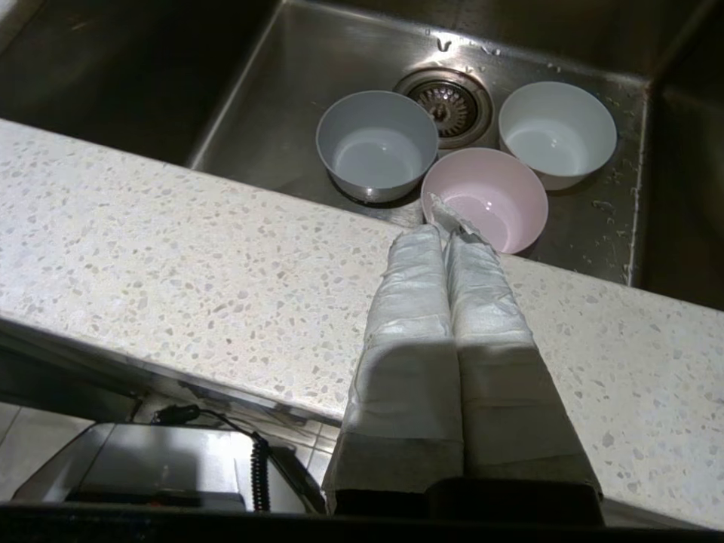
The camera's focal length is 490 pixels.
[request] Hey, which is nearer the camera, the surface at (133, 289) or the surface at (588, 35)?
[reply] surface at (133, 289)
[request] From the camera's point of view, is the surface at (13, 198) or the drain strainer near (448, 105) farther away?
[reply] drain strainer near (448, 105)
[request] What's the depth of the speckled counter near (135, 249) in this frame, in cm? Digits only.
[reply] 23.4
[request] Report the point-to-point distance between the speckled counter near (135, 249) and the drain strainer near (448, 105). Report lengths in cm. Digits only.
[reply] 40.8
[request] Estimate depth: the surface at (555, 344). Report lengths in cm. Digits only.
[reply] 21.2
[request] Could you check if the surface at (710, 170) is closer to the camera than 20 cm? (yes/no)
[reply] No
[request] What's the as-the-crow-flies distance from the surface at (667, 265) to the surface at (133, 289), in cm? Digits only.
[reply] 41.6
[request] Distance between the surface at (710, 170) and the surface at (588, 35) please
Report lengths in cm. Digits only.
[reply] 22.9
